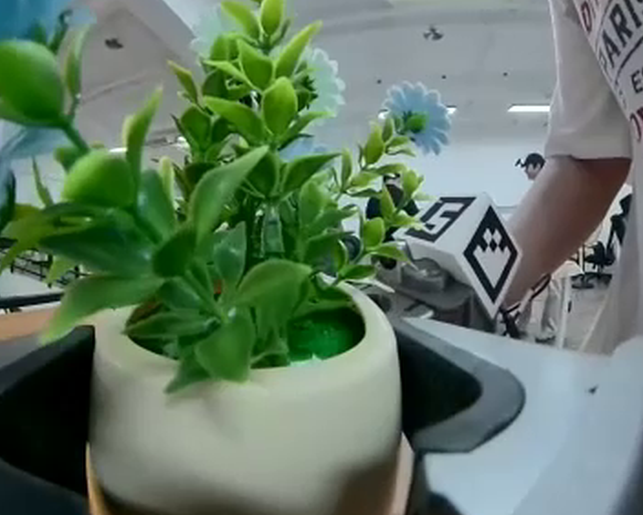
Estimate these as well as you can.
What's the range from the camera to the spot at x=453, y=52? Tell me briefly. 3.14 metres, roughly.
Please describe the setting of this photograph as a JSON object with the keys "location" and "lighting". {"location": "indoors", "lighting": "bright"}
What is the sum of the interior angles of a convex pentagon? The interior angles of a convex pentagon sum to 540 degrees.
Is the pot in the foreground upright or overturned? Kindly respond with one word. Upright
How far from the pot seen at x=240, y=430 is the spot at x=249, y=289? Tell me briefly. approx 0.04 metres
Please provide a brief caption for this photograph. Potted artificial plant held by a gripper
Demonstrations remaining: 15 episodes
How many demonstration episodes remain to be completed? There are 15 episodes remaining.
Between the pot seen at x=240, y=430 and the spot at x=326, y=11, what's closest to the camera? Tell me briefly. Closer: the pot seen at x=240, y=430
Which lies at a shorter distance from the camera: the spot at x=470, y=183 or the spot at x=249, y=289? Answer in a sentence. The spot at x=249, y=289 is nearer the lens.
